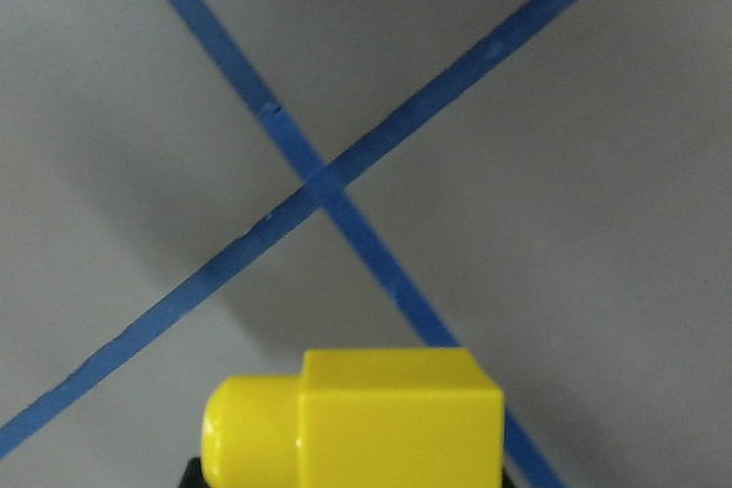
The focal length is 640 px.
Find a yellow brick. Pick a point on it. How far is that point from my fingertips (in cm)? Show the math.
Where the fingertips would meet: pixel (346, 481), depth ≈ 16.0 cm
Yellow brick: pixel (383, 457), depth ≈ 12.8 cm
Ahead = object depth - fingertip depth = 12.8 - 16.0 = -3.2 cm
Right of the fingertips ≈ 0.5 cm
Down from the fingertips ≈ -1.6 cm
Total distance = √(ahead² + right² + down²) = √((-3.2)² + 0.5² + (-1.6)²) = 3.6 cm
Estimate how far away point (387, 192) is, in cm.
22.6
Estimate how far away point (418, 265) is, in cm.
22.9
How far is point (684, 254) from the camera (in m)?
0.222
